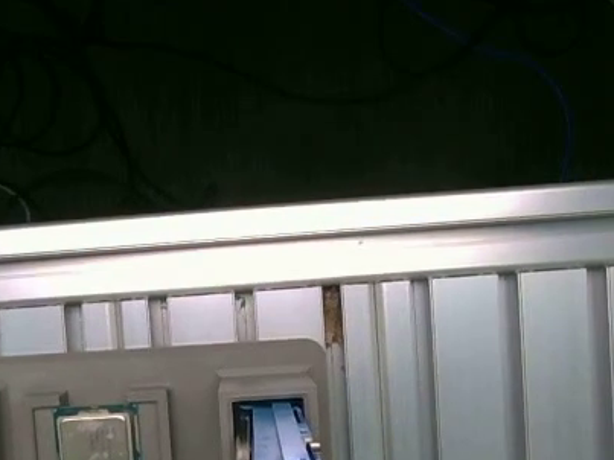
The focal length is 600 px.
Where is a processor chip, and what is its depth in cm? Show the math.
Location: (96, 434)
Edge pixels: (58, 449), (135, 445)
Size in the image = √((135 - 58)² + (449 - 445)²) = 77 px
Physical size ≈ 3.4 cm
Depth = focal length × physical size / size in the image = 600 × 3.4 / 77 = 26.5 cm
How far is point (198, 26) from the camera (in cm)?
109.0
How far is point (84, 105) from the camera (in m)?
1.11
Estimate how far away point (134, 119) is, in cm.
110.4
